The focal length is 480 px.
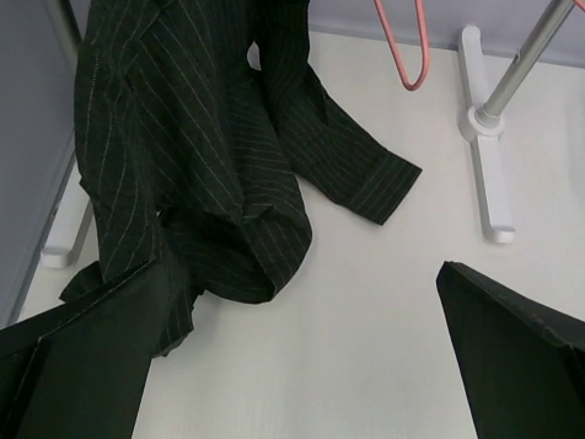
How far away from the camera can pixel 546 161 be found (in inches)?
25.85

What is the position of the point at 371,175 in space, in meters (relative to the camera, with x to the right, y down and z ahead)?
(0.102, -0.057, 0.615)

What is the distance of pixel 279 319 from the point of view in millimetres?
527

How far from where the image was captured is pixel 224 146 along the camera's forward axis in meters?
0.388

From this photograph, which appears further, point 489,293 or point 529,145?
point 529,145

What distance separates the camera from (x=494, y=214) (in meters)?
0.586

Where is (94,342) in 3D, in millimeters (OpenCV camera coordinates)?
(-42, 26, 102)

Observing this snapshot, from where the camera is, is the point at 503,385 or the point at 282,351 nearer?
the point at 503,385

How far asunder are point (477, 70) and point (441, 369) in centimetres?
44.2

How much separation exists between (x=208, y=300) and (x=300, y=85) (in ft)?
0.998

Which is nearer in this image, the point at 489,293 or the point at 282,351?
the point at 489,293

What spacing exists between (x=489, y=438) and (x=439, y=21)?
0.743 meters

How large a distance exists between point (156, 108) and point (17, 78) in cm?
27.6

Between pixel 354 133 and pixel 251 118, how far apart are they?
0.560 ft

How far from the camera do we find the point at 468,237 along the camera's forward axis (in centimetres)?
59.1

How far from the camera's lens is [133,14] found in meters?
0.273

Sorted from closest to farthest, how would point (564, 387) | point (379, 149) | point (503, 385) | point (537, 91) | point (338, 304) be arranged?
point (564, 387) → point (503, 385) → point (338, 304) → point (379, 149) → point (537, 91)

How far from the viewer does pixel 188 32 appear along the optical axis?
1.088 ft

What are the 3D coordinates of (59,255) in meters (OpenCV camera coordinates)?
(-0.250, 0.038, 0.522)

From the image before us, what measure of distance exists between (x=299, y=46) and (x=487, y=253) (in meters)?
0.346

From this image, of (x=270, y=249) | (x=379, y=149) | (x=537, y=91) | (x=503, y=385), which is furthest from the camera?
(x=537, y=91)

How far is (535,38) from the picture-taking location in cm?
51.3

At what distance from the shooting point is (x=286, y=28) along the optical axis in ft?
1.950
